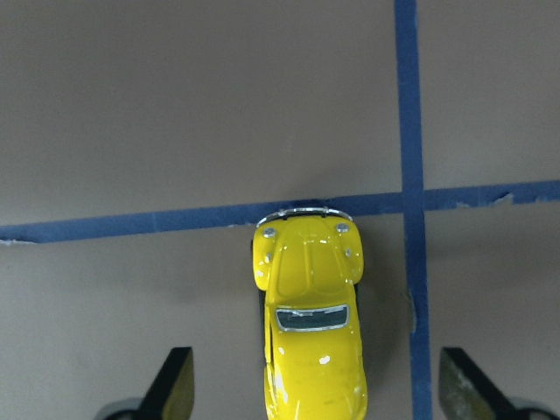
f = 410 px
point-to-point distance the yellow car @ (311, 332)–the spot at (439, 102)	4.6 in
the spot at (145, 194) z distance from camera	7.5 in
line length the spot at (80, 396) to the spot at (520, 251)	9.0 in
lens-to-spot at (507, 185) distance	7.5 in
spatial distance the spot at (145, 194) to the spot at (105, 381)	3.8 in
